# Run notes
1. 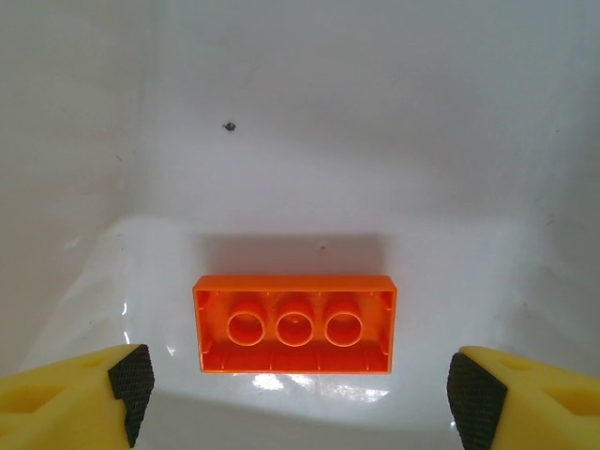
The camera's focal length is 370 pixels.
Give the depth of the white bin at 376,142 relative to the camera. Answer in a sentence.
Measured from the camera, the white bin at 376,142 is 114 millimeters away.
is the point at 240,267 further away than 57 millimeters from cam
yes
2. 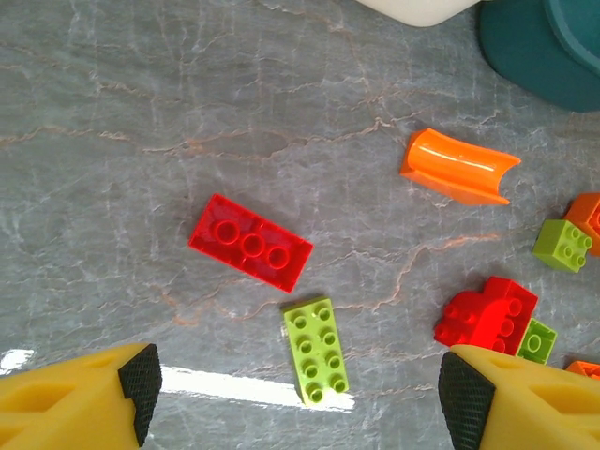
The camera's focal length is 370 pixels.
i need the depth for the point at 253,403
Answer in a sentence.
The point at 253,403 has a depth from the camera of 228 millimeters.
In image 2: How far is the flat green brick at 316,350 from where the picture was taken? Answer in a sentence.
The camera sees the flat green brick at 316,350 at a depth of 230 millimeters.
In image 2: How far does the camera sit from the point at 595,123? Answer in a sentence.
The camera sees the point at 595,123 at a depth of 320 millimeters.
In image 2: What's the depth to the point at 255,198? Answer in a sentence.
The estimated depth of the point at 255,198 from the camera is 225 millimeters.
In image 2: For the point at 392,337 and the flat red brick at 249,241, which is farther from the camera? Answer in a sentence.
Of the two, the point at 392,337 and the flat red brick at 249,241, the farther is the point at 392,337.
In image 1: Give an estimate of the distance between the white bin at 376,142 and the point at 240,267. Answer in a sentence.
The estimated distance from the point at 240,267 to the white bin at 376,142 is 61 millimeters.
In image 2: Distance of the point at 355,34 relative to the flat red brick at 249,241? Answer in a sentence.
The actual distance between the flat red brick at 249,241 and the point at 355,34 is close to 156 millimeters.
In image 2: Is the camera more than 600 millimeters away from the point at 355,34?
no
